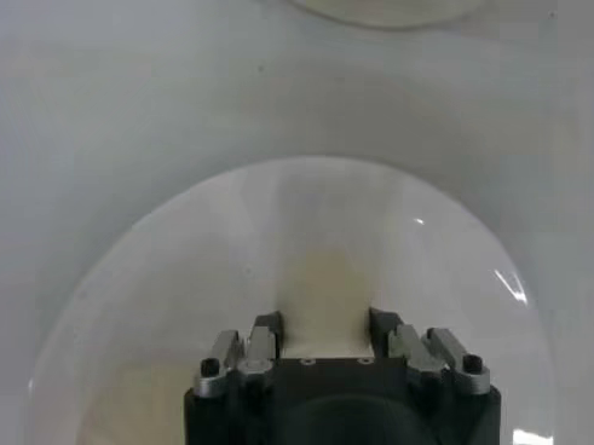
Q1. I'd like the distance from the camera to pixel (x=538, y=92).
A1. About 293 mm

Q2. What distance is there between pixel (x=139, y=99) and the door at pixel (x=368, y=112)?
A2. No door in view

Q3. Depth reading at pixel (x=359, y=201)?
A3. About 240 mm

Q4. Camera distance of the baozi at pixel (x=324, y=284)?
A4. About 244 mm

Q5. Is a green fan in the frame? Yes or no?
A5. No

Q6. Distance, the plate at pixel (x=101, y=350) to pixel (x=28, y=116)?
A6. About 135 mm

